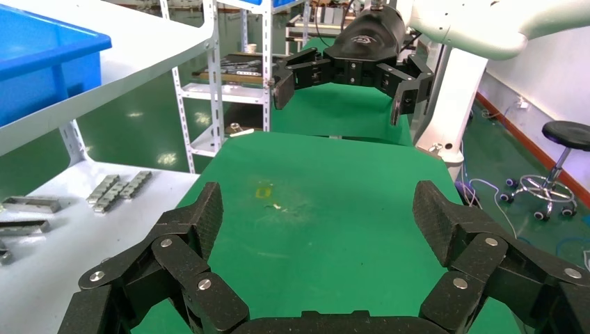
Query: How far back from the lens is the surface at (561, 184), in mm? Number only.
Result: 2164
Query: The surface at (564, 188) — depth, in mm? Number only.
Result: 2208
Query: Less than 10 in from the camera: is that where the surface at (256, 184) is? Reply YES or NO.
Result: NO
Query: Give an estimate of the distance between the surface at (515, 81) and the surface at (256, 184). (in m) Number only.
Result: 3.350
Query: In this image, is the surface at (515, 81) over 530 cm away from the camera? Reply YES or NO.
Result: NO
